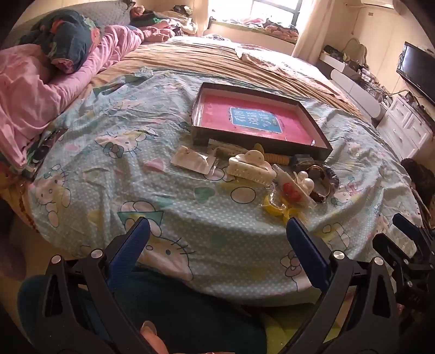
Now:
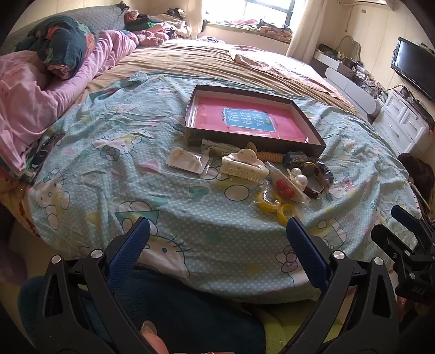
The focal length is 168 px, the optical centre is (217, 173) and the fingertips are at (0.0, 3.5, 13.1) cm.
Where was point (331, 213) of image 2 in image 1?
[336, 218]
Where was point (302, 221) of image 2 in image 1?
[307, 224]
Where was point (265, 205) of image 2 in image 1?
[272, 208]
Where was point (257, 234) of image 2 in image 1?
[263, 237]
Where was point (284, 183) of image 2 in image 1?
[291, 186]
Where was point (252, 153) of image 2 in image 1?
[260, 155]
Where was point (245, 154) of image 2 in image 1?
[252, 156]
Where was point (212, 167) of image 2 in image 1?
[218, 168]
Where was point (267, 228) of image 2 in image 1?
[273, 232]
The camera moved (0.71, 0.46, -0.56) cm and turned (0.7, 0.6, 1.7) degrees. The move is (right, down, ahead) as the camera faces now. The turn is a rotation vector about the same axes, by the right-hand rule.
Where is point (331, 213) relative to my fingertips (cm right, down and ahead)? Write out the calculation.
Match in image 1: (336, 218)
Lens distortion: too large to triangulate
Estimated depth ~ 23.0 cm
Right of the camera ~ 19.5 cm
Down from the camera ~ 6.8 cm
Offset = (right, down, depth) - fingertips = (19.5, 6.8, 23.0) - (0.0, 3.5, 13.1) = (19.5, 3.3, 9.9) cm
Between the fingers? no
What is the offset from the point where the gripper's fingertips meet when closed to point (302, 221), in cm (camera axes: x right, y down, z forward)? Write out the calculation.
Match in image 1: (307, 224)
Lens distortion: too large to triangulate
Estimated depth ~ 21.8 cm
Right of the camera ~ 12.7 cm
Down from the camera ~ 7.0 cm
Offset = (right, down, depth) - fingertips = (12.7, 7.0, 21.8) - (0.0, 3.5, 13.1) = (12.7, 3.5, 8.7) cm
Between the fingers? no
